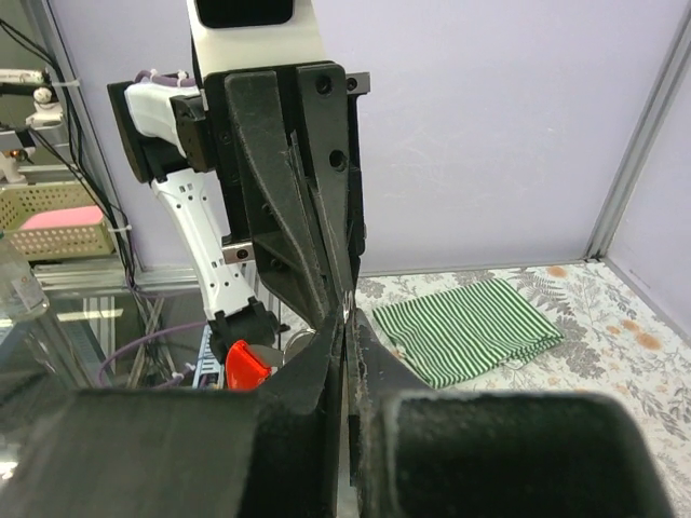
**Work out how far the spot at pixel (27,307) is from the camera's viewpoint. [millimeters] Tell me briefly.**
Roughly 732 mm from the viewpoint.

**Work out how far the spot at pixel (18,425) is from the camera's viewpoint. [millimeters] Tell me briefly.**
Roughly 586 mm from the viewpoint.

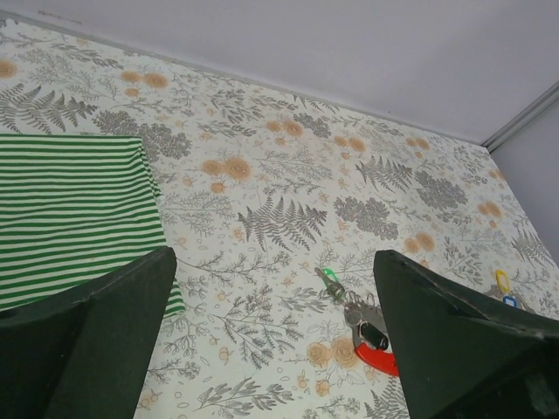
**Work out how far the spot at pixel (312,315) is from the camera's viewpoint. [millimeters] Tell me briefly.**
Roughly 454 mm from the viewpoint.

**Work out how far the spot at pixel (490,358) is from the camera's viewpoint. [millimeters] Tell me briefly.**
Roughly 70 mm from the viewpoint.

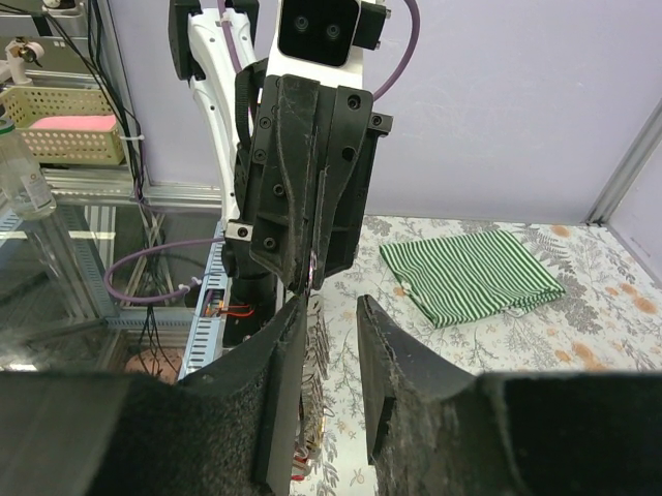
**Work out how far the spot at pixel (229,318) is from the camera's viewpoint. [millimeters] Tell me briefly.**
Roughly 592 mm from the viewpoint.

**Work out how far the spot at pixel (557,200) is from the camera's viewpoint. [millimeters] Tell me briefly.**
Roughly 924 mm from the viewpoint.

